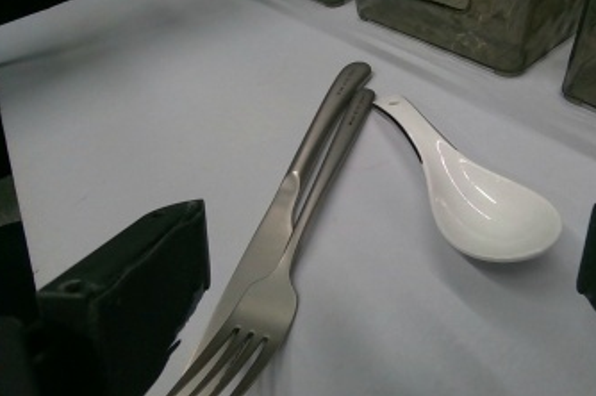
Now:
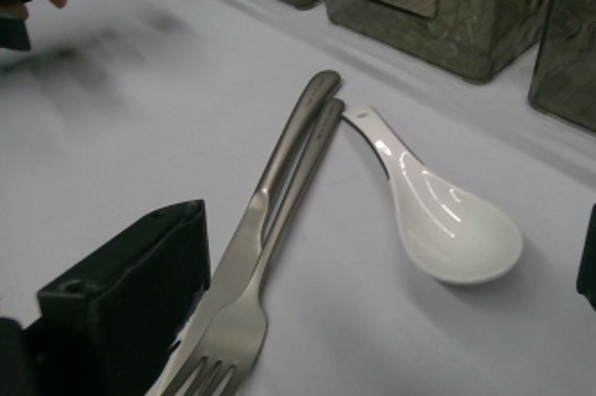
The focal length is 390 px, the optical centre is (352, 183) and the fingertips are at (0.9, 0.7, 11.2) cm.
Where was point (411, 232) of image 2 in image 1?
[445, 214]
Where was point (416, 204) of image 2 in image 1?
[451, 188]
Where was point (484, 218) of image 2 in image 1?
[521, 201]
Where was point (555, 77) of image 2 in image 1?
[592, 67]
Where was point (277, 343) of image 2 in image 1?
[308, 318]
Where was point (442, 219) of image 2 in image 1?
[478, 202]
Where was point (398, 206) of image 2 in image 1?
[432, 190]
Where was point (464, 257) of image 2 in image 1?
[500, 238]
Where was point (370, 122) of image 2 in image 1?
[402, 109]
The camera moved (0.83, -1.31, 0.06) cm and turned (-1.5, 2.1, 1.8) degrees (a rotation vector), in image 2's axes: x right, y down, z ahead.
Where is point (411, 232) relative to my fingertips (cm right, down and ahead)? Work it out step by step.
Same point in image 1: (445, 214)
Lens distortion: small
Corrected for the turn = (445, 214) rotated by (1.5, -2.1, -1.8) degrees = (431, 201)
Disparity in y = 201 - 232 = -31 px
Pixels from centre = 201 - 183 = 18 px
Depth = (focal length × move down - pixels from centre × move ahead) / disparity = (390 × (-1.31) - 18 × 0.06) / (-31) = (-510.9 - 1.08) / (-31) = -511.98 / (-31) = 16.5 cm
Right of the camera = (x - centre x) × depth / focal length = (411 - 352) × 16.5 / 390 = 2.5 cm
Down from the camera = (y - centre y) × depth / focal length = (232 - 183) × 16.5 / 390 = 2.1 cm
Offset = (right, down, depth) - fingertips = (2.5, 2.1, 16.5) - (0.9, 0.7, 11.2) = (1.6, 1.4, 5.3) cm
If I closed now, would that point be between the fingertips? no
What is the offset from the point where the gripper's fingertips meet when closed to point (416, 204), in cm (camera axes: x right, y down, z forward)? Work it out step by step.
Same point in image 1: (451, 188)
Lens distortion: small
Corrected for the turn = (451, 188) rotated by (1.5, -2.1, -1.8) degrees = (436, 175)
Disparity in y = 175 - 204 = -29 px
Pixels from centre = 175 - 183 = -8 px
Depth = (focal length × move down - pixels from centre × move ahead) / disparity = (390 × (-1.31) - (-8) × 0.06) / (-29) = (-510.9 - (-0.48)) / (-29) = -510.42 / (-29) = 17.6 cm
Right of the camera = (x - centre x) × depth / focal length = (416 - 352) × 17.6 / 390 = 2.9 cm
Down from the camera = (y - centre y) × depth / focal length = (204 - 183) × 17.6 / 390 = 0.9 cm
Offset = (right, down, depth) - fingertips = (2.9, 0.9, 17.6) - (0.9, 0.7, 11.2) = (2.0, 0.2, 6.4) cm
If I closed now, would that point be between the fingertips? no
